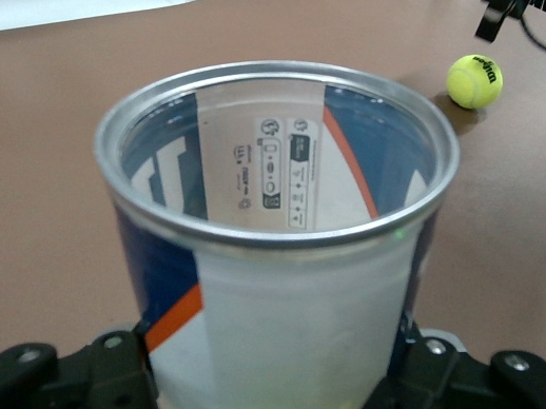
Q: Compared to 3.3 in, is the tennis ball wider?
A: no
Q: Tell me the distance from the viewpoint to the tennis ball.
A: 19.5 in
